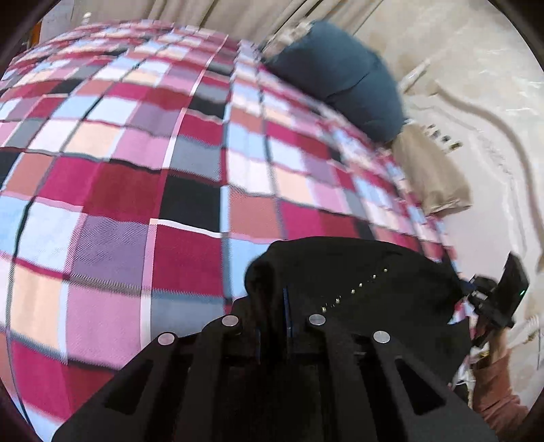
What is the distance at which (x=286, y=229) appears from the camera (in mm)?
228

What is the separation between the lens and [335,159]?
0.39 meters

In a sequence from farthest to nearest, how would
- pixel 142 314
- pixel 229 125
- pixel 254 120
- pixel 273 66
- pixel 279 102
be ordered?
pixel 273 66, pixel 279 102, pixel 254 120, pixel 229 125, pixel 142 314

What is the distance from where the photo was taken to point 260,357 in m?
0.07

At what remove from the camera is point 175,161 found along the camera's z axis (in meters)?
0.19

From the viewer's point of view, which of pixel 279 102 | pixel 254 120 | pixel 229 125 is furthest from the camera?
pixel 279 102

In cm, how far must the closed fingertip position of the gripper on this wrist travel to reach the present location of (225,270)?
5.3

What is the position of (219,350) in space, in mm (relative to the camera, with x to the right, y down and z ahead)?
(-18, 42, 61)

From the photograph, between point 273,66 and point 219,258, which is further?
point 273,66

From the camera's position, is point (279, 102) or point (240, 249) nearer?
point (240, 249)

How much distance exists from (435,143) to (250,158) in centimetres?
94.8

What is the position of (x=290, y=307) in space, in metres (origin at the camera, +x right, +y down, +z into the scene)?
(0.008, 0.036, 0.090)

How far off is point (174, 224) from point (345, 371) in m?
0.16

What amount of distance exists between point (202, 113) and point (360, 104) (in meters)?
0.52

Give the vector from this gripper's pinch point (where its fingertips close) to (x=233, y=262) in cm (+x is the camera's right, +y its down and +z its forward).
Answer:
(-3.4, -0.5, 4.3)

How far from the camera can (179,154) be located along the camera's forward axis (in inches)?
7.80

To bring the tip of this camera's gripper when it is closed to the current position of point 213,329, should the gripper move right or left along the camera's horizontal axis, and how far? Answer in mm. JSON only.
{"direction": "left", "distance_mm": 23}

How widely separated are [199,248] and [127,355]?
104mm

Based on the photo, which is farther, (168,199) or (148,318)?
(168,199)

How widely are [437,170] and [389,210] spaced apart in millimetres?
466

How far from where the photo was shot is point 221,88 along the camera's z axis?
0.32 meters

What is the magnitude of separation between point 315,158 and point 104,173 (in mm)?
316

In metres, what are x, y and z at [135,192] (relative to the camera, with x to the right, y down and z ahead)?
(-0.120, -0.031, 0.152)

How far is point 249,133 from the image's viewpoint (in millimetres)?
282

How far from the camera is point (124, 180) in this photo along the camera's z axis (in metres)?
0.15

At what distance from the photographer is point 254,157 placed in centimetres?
26.1

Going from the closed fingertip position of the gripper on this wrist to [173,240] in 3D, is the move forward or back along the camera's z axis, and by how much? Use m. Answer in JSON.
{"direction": "forward", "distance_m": 0.023}
